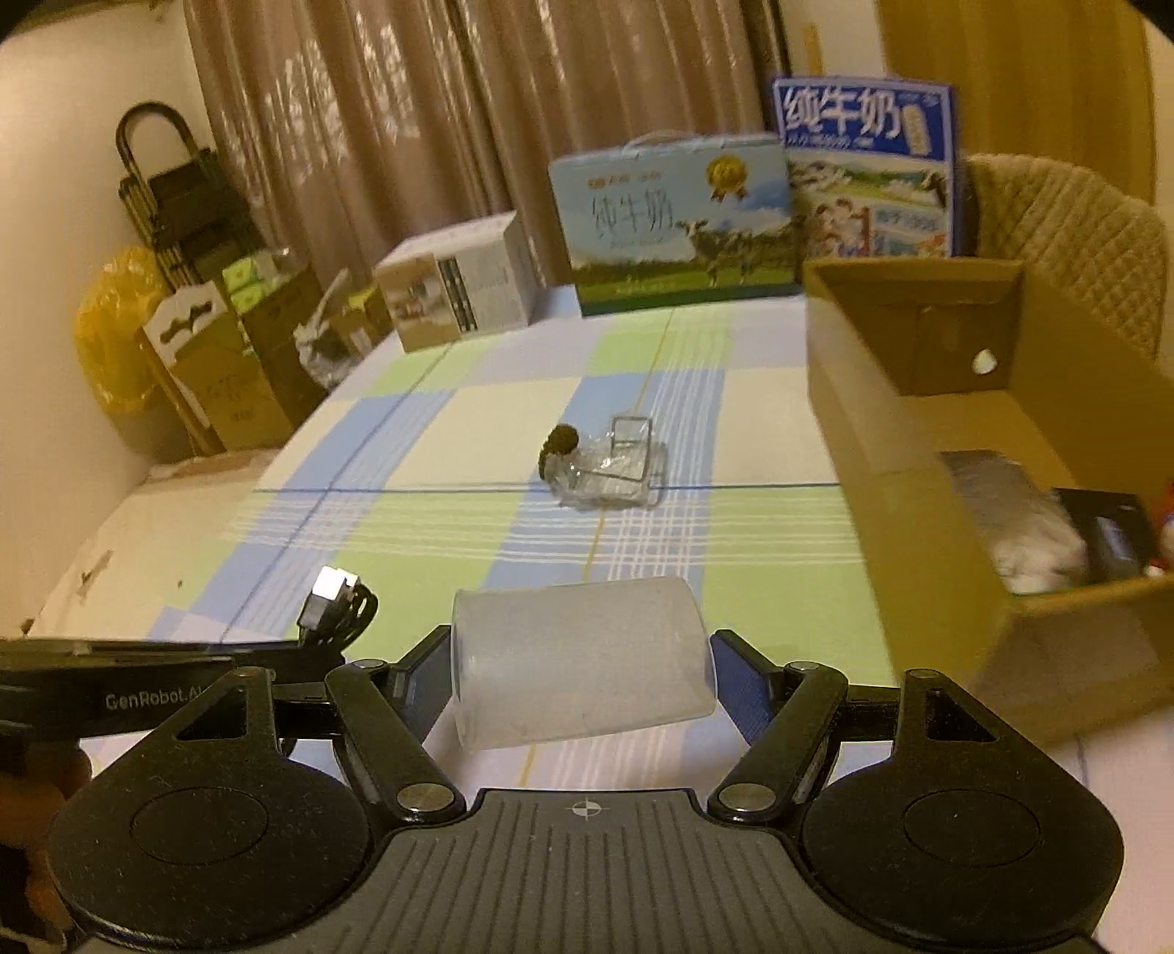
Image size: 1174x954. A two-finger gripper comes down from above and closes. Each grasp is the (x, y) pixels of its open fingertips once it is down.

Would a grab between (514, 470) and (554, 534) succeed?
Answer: No

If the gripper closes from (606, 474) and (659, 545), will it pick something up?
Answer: No

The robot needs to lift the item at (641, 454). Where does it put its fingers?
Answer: [[586, 440], [619, 504]]

